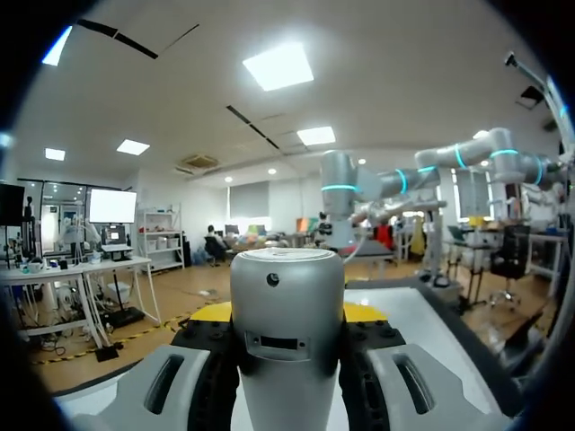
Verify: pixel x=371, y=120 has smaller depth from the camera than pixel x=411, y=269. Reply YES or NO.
YES
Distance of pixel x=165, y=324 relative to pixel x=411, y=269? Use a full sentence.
Going straight from pixel x=411, y=269 to pixel x=165, y=324 covers 4.08m.
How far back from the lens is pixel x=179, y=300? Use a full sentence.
The photo places pixel x=179, y=300 at a depth of 2.26m.
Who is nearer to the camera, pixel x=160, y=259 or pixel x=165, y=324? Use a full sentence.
Of pixel x=160, y=259 and pixel x=165, y=324, the shallower in depth is pixel x=165, y=324.
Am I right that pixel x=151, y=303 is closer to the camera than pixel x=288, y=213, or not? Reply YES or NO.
YES
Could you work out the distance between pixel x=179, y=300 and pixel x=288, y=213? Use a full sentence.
The 3D distance between pixel x=179, y=300 and pixel x=288, y=213 comes to 3.72m.
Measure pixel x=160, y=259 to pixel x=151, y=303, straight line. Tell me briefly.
Straight-line distance, pixel x=160, y=259 to pixel x=151, y=303: 2.35m.
